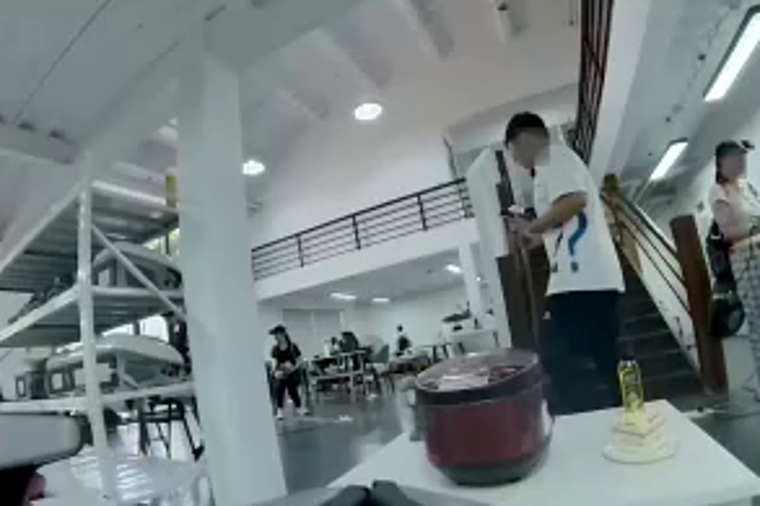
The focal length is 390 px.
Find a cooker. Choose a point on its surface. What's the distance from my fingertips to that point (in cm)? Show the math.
Where the fingertips would meet: pixel (349, 481), depth: about 10.7 cm
Cooker: pixel (481, 419), depth: about 66.1 cm
Ahead = object depth - fingertip depth = 66.1 - 10.7 = 55.4 cm
Right of the fingertips: about 19.6 cm
Down from the fingertips: about 16.2 cm
Straight-line distance = sqrt(ahead^2 + right^2 + down^2) = sqrt(55.4^2 + 19.6^2 + 16.2^2) = 61.0 cm
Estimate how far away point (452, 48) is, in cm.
694.1
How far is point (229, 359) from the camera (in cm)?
163.8
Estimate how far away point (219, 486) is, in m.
1.572
